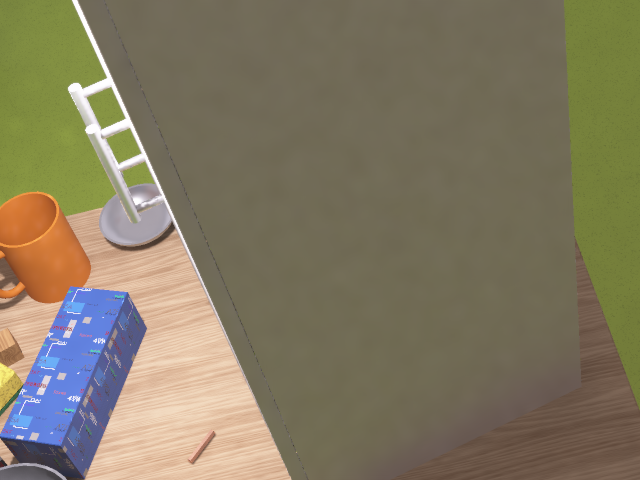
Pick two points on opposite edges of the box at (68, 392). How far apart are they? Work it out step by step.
Physical span ~ 20.4 cm
Edges: (39, 463), (111, 290)
Span in the image = sqrt((111 - 39)**2 + (463 - 290)**2) = 187 px
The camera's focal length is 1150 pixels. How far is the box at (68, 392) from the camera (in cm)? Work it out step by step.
Distance from the camera = focal length * physical span / span in the image = 1150 * 20.4 / 187 = 125.5 cm
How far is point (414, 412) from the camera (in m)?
1.092
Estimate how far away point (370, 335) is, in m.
0.982
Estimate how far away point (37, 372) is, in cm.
124.2
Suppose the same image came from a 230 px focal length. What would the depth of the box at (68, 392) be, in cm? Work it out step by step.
Distance from the camera = focal length * physical span / span in the image = 230 * 20.4 / 187 = 25.1 cm
